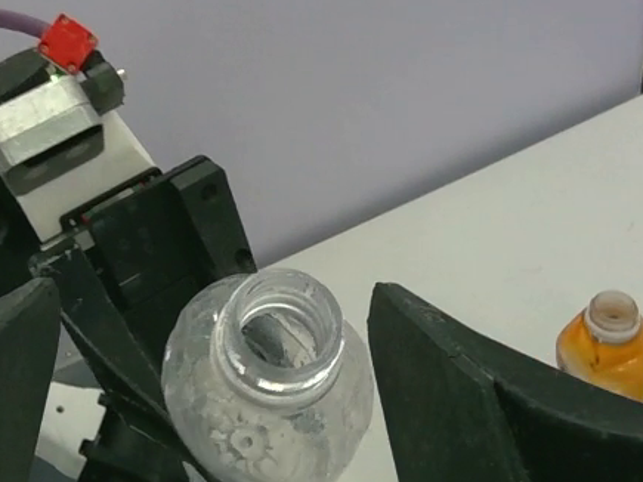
how far pixel (411,263) from the orange bottle seen at (609,346)
A) 0.62m B) 0.37m
-> B
how far pixel (283,249) from pixel (639,253)
A) 0.41m B) 0.85m
-> A
how far pixel (572,24) from pixel (571,164)
A) 0.28m B) 0.18m
-> B
